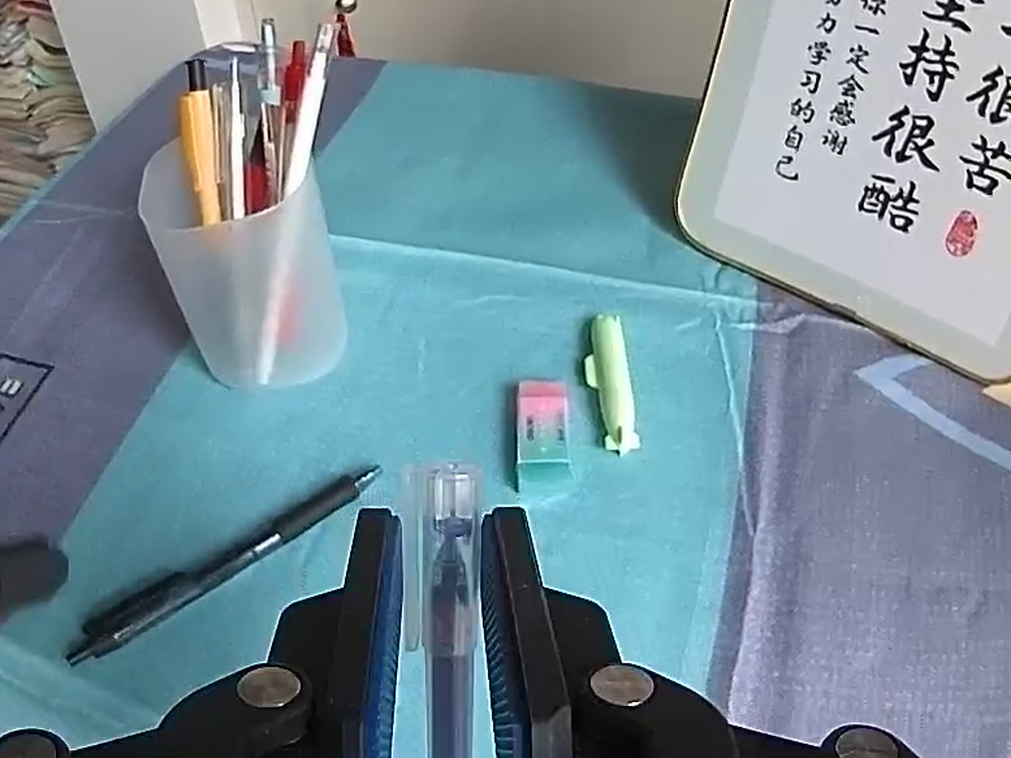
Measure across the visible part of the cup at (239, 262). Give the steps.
Real size ≈ 6.6 cm
Opposite edges: (166, 277), (329, 244)
Size in the image = √((329 - 166)² + (277 - 244)²) = 166 px
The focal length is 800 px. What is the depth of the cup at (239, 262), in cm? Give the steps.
Depth = focal length · real size / size in the image = 800 · 6.6 / 166 = 31.8 cm
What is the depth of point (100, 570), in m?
0.287
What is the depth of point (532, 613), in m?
0.090
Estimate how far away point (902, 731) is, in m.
0.214
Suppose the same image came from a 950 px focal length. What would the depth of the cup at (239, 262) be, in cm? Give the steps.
Depth = focal length · real size / size in the image = 950 · 6.6 / 166 = 37.8 cm
